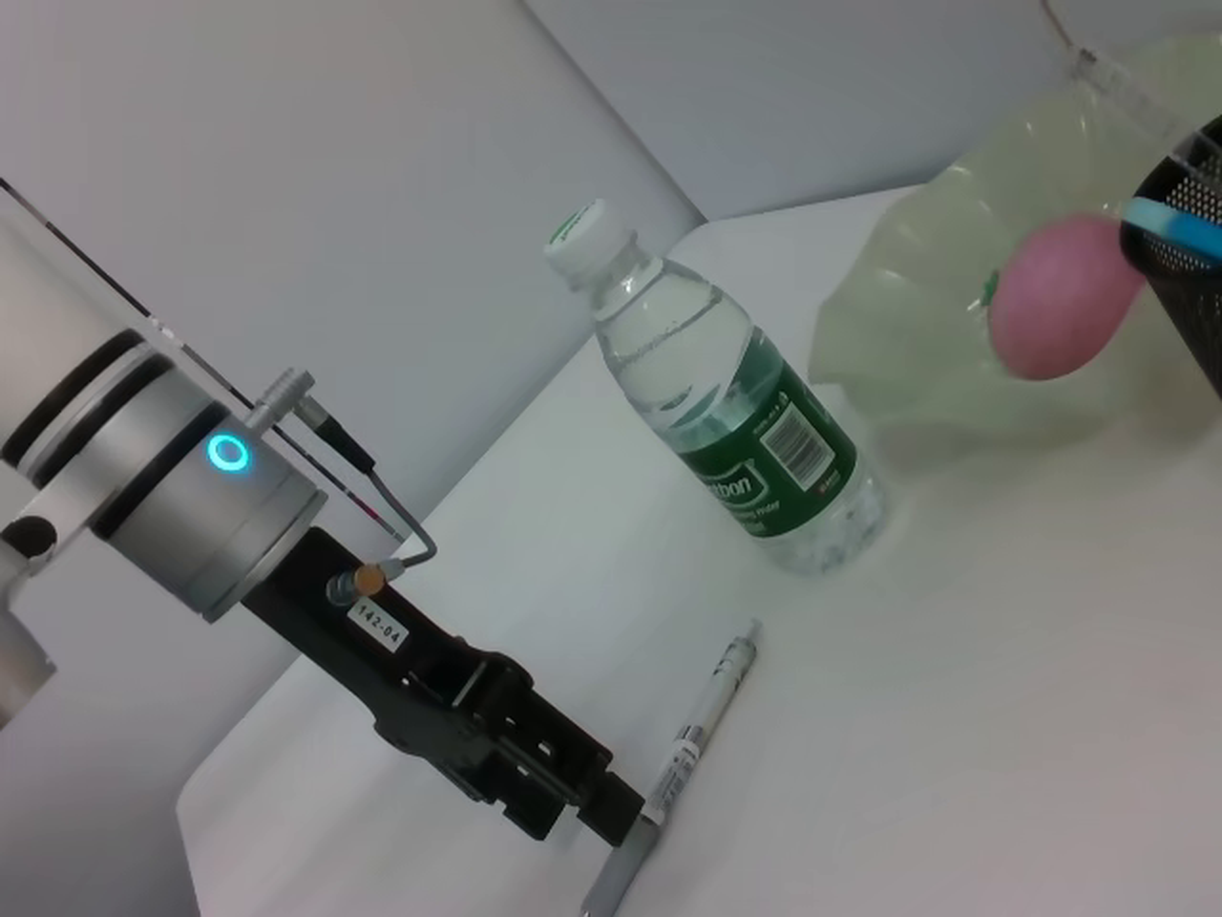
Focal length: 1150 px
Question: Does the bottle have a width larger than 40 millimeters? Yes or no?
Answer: yes

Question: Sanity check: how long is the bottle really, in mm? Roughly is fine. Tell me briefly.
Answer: 179 millimeters.

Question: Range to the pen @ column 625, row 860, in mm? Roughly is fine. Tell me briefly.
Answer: It's 429 millimeters away.

